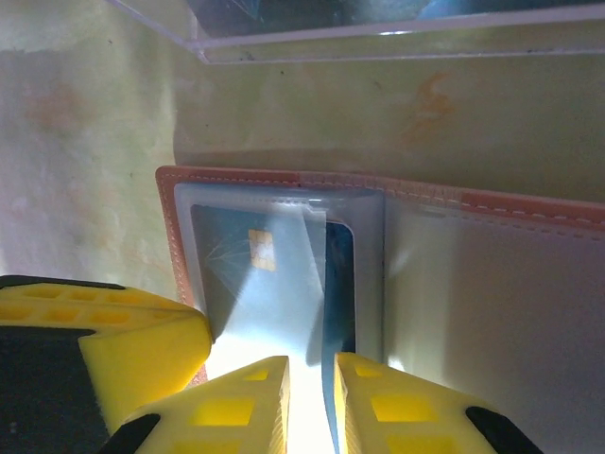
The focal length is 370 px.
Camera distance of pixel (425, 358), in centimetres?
9.5 centimetres
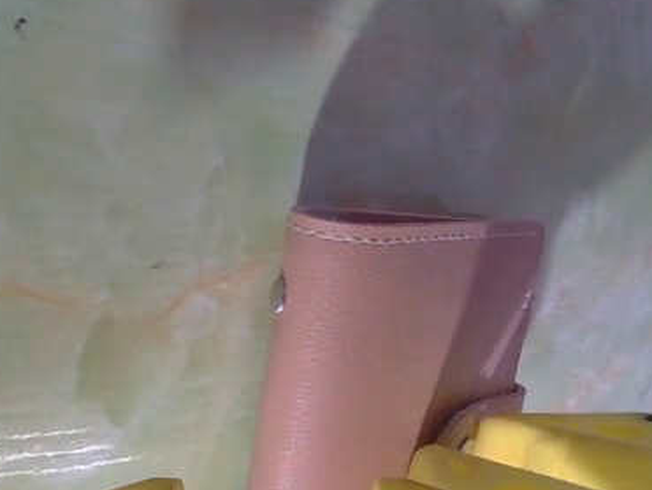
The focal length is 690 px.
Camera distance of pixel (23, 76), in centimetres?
9.5 centimetres
